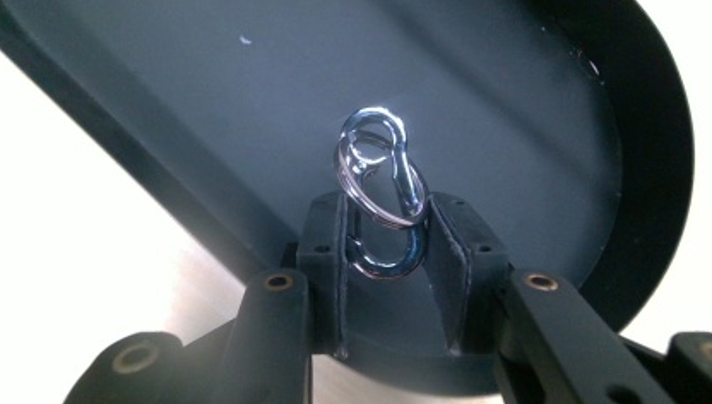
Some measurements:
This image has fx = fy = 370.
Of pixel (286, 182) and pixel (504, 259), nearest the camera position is pixel (504, 259).
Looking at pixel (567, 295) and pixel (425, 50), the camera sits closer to pixel (567, 295).
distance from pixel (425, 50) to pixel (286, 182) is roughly 7cm
